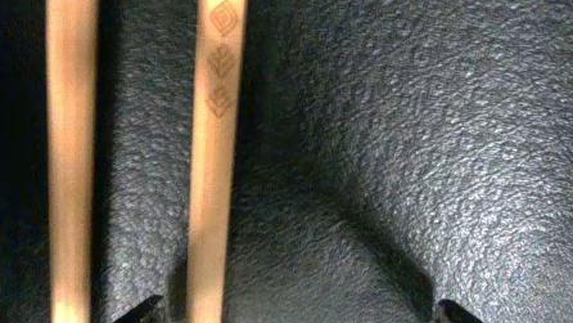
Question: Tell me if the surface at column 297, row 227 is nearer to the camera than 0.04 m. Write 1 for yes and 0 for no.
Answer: 0

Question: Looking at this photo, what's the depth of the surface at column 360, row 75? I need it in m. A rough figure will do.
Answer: 0.08 m

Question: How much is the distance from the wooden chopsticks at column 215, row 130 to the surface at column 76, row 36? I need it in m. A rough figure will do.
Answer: 0.03 m

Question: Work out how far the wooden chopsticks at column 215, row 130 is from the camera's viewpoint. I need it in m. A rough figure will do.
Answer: 0.08 m

